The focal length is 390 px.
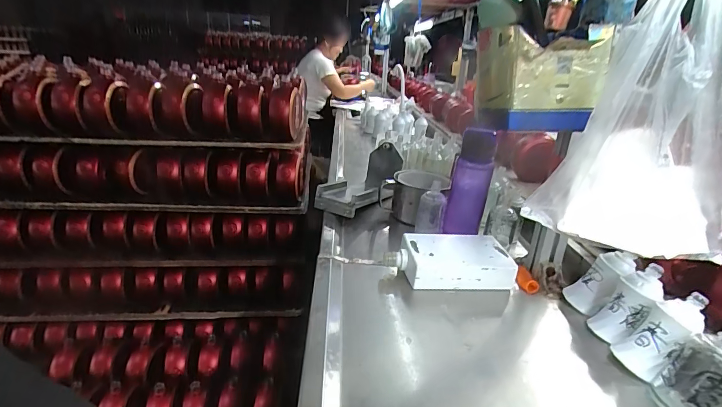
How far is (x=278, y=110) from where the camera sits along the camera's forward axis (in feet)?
3.261

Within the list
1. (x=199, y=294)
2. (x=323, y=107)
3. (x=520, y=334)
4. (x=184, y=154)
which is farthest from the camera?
(x=323, y=107)

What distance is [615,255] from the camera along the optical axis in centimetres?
59.3

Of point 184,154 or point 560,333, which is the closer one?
point 560,333

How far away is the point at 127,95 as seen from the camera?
971 millimetres

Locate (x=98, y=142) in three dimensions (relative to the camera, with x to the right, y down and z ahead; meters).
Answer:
(-0.638, -0.148, 0.952)

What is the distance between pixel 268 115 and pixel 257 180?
6.71 inches

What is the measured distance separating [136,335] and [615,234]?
123.9cm

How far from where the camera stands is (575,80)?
529mm

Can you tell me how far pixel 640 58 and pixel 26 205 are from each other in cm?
132.0

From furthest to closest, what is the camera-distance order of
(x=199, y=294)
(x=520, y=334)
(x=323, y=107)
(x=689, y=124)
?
1. (x=323, y=107)
2. (x=199, y=294)
3. (x=520, y=334)
4. (x=689, y=124)

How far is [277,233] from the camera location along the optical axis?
113.5 centimetres

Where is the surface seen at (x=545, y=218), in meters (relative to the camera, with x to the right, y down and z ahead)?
(0.235, 0.019, 0.499)

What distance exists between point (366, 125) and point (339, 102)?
2.910 ft

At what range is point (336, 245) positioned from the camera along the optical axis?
0.841 meters

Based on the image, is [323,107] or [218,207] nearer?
[218,207]

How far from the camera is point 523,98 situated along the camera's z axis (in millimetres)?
534

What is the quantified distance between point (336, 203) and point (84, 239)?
0.751 m

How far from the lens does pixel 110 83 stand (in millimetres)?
967

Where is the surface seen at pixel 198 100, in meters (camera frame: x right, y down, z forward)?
(-0.400, -0.253, 0.969)

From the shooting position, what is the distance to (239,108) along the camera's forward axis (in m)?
1.002

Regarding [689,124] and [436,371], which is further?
[436,371]

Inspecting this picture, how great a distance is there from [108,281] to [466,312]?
103.5 cm
